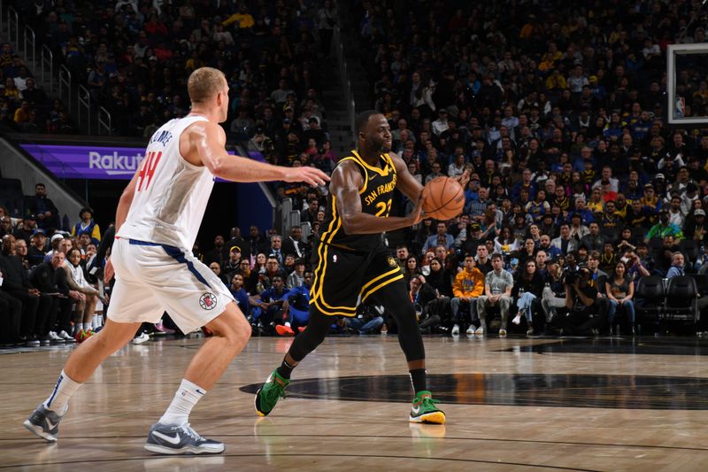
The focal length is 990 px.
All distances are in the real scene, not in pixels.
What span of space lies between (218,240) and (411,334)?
12652 millimetres

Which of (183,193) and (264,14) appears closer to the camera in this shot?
(183,193)

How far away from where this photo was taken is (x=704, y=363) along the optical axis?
1005 cm

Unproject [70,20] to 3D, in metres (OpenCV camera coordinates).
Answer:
(-6.64, -5.03, 23.19)

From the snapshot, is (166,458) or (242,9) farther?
(242,9)

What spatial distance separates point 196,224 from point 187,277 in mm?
370

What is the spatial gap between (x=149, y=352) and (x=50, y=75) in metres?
11.4

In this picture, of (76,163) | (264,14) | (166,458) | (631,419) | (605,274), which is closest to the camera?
(166,458)

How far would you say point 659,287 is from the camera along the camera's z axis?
15.2 m

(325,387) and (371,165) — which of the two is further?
(325,387)

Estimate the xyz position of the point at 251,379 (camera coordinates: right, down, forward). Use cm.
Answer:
(-92, 129, 892)

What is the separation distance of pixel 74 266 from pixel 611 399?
9.91m

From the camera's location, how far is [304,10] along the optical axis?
2511 cm

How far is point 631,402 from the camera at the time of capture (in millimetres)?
6844

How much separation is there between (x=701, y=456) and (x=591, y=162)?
1433 cm

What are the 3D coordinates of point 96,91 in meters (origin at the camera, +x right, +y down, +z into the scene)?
(-5.61, -3.13, 21.53)

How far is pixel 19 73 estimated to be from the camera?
68.6 feet

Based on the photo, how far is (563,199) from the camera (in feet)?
58.1

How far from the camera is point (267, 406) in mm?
6422

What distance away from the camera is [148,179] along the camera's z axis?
17.4 ft

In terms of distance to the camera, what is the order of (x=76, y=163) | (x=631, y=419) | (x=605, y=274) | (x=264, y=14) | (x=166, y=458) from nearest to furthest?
(x=166, y=458) < (x=631, y=419) < (x=605, y=274) < (x=76, y=163) < (x=264, y=14)

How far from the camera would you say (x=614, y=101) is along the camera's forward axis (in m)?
20.2

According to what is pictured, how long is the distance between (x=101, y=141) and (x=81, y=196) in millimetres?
1155
